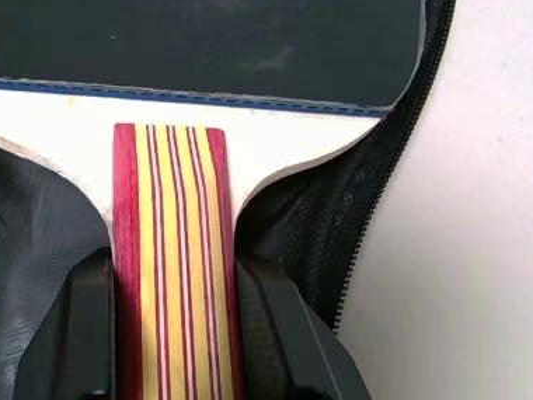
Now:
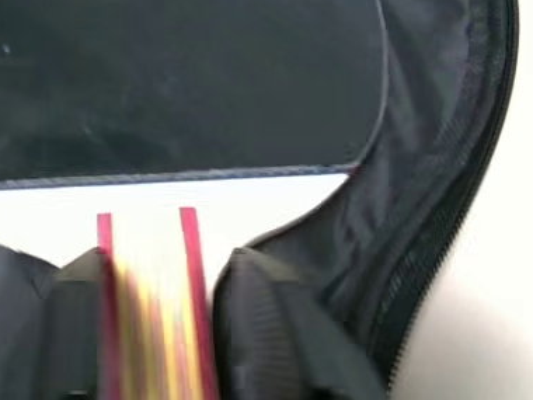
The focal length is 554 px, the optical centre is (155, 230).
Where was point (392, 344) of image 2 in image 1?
[344, 250]
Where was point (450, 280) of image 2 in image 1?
[397, 188]
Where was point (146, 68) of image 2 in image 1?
out of view
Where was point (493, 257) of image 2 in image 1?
[436, 166]
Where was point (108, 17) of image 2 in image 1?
out of view
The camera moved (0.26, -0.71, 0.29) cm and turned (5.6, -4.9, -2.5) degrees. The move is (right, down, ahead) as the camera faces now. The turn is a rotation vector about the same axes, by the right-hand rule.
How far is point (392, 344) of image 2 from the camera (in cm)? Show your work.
Same point in image 1: (344, 250)
Lens distortion: small
Without the rotation = (344, 250) rotated by (-5.6, 4.9, 2.5) degrees = (398, 316)
Disparity in y = 316 − 344 = -28 px
Pixels from centre = 316 − 230 = 86 px
Depth = (focal length × move down − pixels from centre × move ahead) / disparity = (554 × (-0.71) − 86 × 0.29) / (-28) = (-393.34 − 24.94) / (-28) = -418.28 / (-28) = 14.9 cm
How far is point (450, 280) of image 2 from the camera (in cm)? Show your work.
Same point in image 1: (397, 188)
Lens distortion: small
Without the rotation = (397, 188) rotated by (-5.6, 4.9, 2.5) degrees = (456, 254)
Disparity in y = 254 − 280 = -26 px
Pixels from centre = 254 − 230 = 24 px
Depth = (focal length × move down − pixels from centre × move ahead) / disparity = (554 × (-0.71) − 24 × 0.29) / (-26) = (-393.34 − 6.96) / (-26) = -400.3 / (-26) = 15.4 cm
